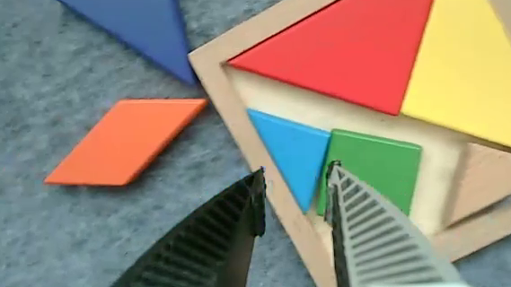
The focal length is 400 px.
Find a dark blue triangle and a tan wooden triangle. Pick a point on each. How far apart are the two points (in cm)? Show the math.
Dark blue triangle: pixel (135, 6), depth ≈ 15.7 cm
Tan wooden triangle: pixel (494, 174), depth ≈ 15.3 cm
Difference in the image plane ≈ 15.1 cm
Depth difference = 15.7 - 15.3 = 0.4 cm
Straight-line distance = sqrt(difference in the image plane^2 + depth difference^2) = sqrt(15.1^2 + 0.4^2) = 15.1 cm
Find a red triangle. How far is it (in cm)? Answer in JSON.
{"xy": [352, 53], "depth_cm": 15.3}
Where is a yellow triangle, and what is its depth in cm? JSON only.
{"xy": [471, 87], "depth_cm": 15.1}
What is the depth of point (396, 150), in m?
0.154
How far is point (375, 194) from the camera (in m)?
0.109
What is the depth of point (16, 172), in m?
0.174
